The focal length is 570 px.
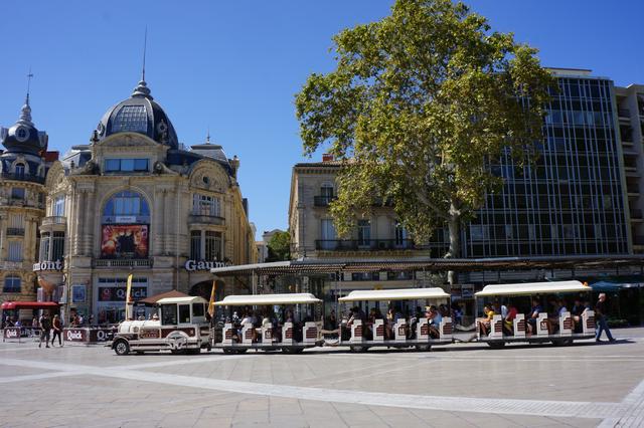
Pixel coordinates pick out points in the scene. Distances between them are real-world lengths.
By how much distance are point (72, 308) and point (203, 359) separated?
2960cm

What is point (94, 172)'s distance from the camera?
48.3 m

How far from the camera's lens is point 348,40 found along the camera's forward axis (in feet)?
102

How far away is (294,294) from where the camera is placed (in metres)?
24.9

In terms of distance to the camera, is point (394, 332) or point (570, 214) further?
point (570, 214)

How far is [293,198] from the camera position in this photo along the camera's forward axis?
58.6 m

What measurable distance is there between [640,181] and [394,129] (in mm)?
40372

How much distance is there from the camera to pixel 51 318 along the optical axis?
1810 inches

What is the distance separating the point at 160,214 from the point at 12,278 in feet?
72.6

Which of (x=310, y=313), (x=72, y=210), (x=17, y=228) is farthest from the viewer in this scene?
(x=17, y=228)

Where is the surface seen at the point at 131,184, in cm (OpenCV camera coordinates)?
(-1639, -255, 4859)

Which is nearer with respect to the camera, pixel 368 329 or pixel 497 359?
pixel 497 359

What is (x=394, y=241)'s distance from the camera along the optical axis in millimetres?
47312

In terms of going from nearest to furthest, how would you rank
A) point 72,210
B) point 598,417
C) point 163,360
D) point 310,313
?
point 598,417 < point 163,360 < point 310,313 < point 72,210

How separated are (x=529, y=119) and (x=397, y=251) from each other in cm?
1914

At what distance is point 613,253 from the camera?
52.9 metres

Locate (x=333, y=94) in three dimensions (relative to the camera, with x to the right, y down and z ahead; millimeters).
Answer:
(659, -6788, 32188)

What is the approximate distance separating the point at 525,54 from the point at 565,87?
93.8ft

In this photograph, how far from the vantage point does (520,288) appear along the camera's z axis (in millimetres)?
22984

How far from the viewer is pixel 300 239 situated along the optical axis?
4616 cm

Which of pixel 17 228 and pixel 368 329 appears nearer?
pixel 368 329

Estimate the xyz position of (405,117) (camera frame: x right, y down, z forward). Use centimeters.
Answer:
(418, -489, 2847)

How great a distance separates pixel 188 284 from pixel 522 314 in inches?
1296
